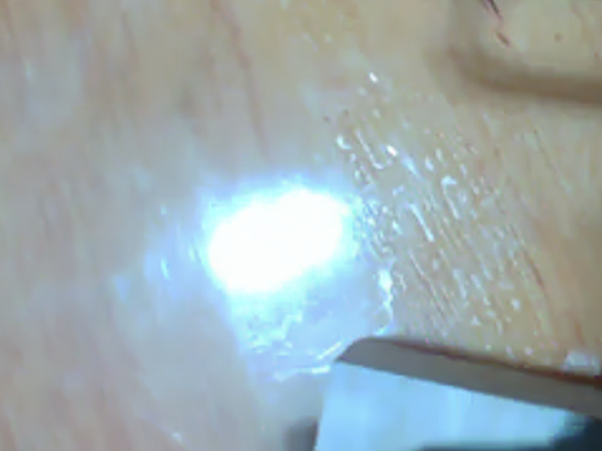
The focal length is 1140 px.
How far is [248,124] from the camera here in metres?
0.27

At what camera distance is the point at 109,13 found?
0.28 meters

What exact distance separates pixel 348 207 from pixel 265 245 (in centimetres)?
2.2

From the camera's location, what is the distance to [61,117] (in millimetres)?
277

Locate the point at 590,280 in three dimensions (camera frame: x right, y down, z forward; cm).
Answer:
(6.7, 1.3, 26.0)

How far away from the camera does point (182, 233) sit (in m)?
0.27

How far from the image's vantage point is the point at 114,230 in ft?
0.90

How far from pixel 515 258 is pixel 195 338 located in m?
0.08

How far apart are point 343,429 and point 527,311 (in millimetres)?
72

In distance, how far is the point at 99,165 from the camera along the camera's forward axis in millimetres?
276

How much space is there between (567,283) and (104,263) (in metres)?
0.11

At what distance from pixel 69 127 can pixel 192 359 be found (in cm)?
6.4

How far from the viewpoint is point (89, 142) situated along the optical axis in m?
0.28

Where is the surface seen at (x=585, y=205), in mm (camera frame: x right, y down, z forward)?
(66, -5, 261)

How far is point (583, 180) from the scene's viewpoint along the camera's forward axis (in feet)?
0.85

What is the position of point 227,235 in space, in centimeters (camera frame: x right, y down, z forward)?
(-1.7, 0.2, 27.1)

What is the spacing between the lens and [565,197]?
0.857 ft

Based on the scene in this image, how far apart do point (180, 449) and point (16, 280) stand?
2.24 inches
